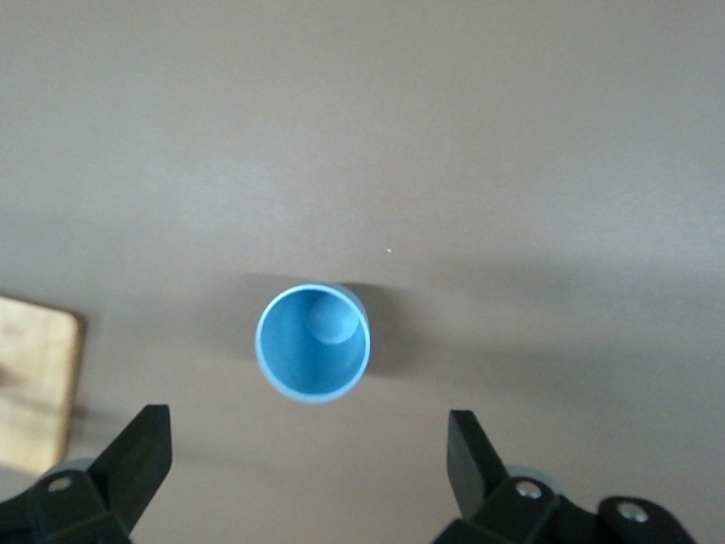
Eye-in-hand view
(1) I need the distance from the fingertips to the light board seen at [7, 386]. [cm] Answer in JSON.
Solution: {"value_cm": 43}
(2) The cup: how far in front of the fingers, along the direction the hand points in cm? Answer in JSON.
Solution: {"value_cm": 25}
